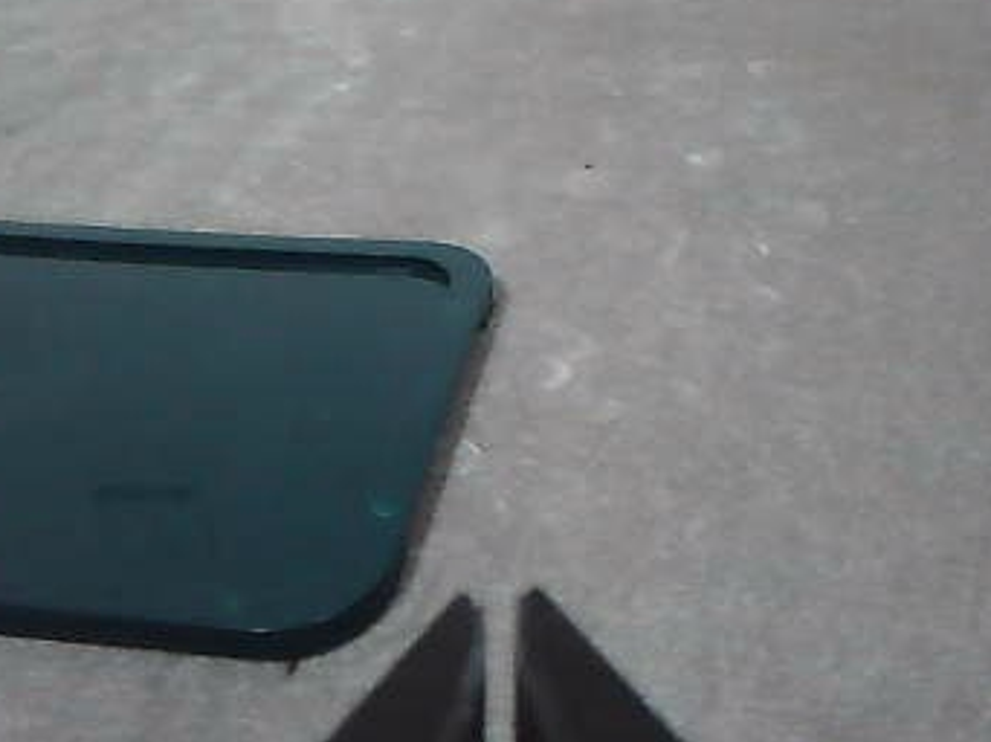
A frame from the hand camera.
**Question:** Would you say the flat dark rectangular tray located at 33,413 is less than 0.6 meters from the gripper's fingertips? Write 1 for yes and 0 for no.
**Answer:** 1

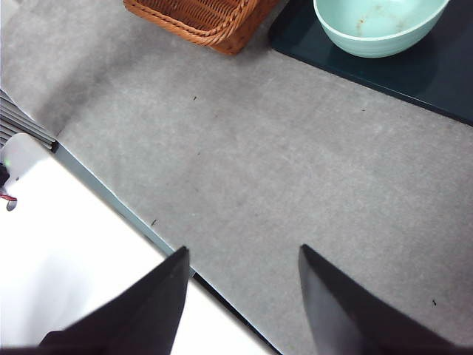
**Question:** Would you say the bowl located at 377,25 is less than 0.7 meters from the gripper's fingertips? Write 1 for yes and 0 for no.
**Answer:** 1

